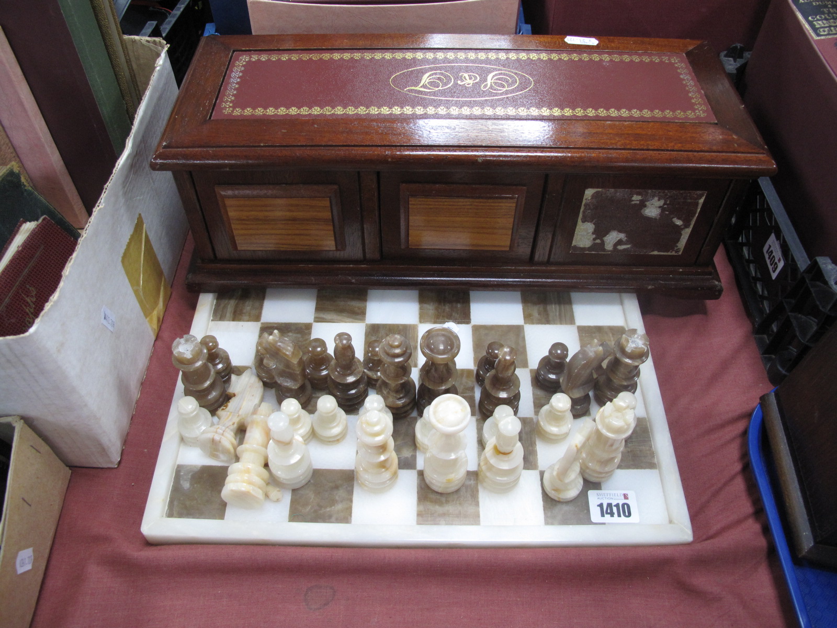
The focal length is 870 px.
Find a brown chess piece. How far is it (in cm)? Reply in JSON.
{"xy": [437, 366], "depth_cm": 57.7}
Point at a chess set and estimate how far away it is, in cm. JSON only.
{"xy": [410, 490], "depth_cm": 58.6}
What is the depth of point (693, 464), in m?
0.615
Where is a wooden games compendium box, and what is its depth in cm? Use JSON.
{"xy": [457, 161], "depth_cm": 57.7}
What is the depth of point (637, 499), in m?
0.585
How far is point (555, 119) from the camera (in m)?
0.605
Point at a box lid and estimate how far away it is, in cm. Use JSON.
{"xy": [458, 107], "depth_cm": 61.6}
